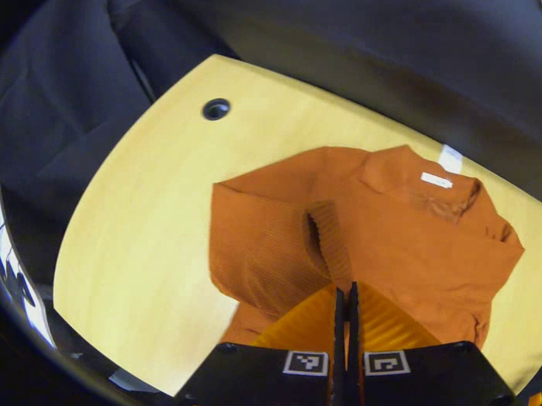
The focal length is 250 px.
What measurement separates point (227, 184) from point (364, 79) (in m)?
0.271

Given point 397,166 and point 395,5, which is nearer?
point 395,5

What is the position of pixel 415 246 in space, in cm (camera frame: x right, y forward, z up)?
(20.6, 31.1, -7.6)

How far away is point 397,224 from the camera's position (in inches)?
12.91

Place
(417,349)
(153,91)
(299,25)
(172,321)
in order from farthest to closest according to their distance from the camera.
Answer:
(153,91), (172,321), (299,25), (417,349)

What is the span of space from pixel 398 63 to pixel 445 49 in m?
0.070

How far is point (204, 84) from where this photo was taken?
46.7 centimetres

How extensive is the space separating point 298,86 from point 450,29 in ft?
1.093

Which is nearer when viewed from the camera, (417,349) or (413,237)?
(417,349)

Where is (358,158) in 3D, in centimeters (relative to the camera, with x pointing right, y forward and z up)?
(13.6, 36.4, 8.0)

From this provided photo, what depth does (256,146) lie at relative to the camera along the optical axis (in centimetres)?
40.2

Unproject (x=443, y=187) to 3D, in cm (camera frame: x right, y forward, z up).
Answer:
(28.0, 33.2, 2.6)

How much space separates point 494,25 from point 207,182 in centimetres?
43.0

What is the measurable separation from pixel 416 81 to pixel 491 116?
0.114m

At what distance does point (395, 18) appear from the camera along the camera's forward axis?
0.496ft

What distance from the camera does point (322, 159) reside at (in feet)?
1.222

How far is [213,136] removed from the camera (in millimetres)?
419

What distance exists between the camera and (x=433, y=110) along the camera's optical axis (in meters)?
0.271

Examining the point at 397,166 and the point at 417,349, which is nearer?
the point at 417,349

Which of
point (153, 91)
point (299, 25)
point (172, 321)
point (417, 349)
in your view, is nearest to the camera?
point (417, 349)

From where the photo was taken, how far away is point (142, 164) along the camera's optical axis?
414 millimetres

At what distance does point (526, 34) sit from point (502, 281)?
1.319 ft

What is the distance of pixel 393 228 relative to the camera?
0.326 m
